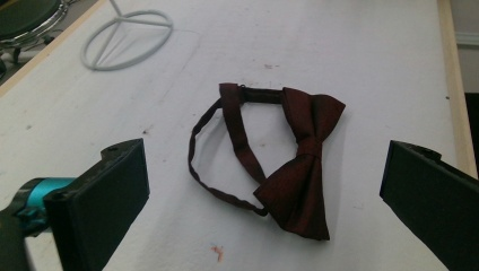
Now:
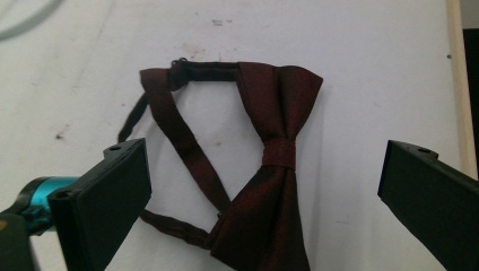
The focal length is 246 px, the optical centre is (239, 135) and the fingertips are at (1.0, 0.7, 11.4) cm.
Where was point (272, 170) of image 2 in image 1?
[304, 157]
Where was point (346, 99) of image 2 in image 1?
[363, 122]
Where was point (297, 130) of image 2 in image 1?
[324, 134]
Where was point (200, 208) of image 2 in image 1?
[245, 187]
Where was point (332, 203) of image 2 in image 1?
[350, 193]
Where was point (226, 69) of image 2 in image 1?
[273, 94]
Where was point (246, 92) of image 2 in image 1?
[288, 106]
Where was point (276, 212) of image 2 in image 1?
[305, 186]
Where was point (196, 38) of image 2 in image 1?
[251, 75]
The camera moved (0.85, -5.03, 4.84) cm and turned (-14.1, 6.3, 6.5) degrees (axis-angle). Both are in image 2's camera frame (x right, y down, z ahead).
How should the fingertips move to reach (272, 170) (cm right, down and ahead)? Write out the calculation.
Same point in image 1: (304, 157)
Lens distortion: small
Corrected for the turn = (304, 157) rotated by (14.1, -6.3, -6.5) degrees = (275, 90)
Parallax in y = 90 − 170 = -80 px
Pixels from centre = 90 − 135 = -45 px
Depth = (focal length × move down − pixels from centre × move ahead) / parallax = (246 × (-5.03) − (-45) × 4.84) / (-80) = (-1237.38 − (-217.8)) / (-80) = -1019.58 / (-80) = 12.7 cm
Right of the camera = (x − centre x) × depth / focal length = (272 − 239) × 12.7 / 246 = 1.7 cm
Down from the camera = (y − centre y) × depth / focal length = (170 − 135) × 12.7 / 246 = 1.8 cm
From the fingertips = (right, down, depth) − fingertips = (1.7, 1.8, 12.7) − (1.0, 0.7, 11.4) = (0.7, 1.1, 1.3) cm
Is that point where the fingertips would close? maybe
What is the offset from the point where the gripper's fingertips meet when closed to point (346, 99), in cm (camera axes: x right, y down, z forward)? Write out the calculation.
Same point in image 1: (363, 122)
Lens distortion: small
Corrected for the turn = (363, 122) rotated by (14.1, -6.3, -6.5) degrees = (330, 49)
Parallax in y = 49 − 99 = -50 px
Pixels from centre = 49 − 135 = -86 px
Depth = (focal length × move down − pixels from centre × move ahead) / parallax = (246 × (-5.03) − (-86) × 4.84) / (-50) = (-1237.38 − (-416.24)) / (-50) = -821.14 / (-50) = 16.4 cm
Right of the camera = (x − centre x) × depth / focal length = (346 − 239) × 16.4 / 246 = 7.1 cm
Down from the camera = (y − centre y) × depth / focal length = (99 − 135) × 16.4 / 246 = -2.4 cm
From the fingertips = (right, down, depth) − fingertips = (7.1, -2.4, 16.4) − (1.0, 0.7, 11.4) = (6.1, -3.1, 5.0) cm
Is that point where the fingertips would close? no
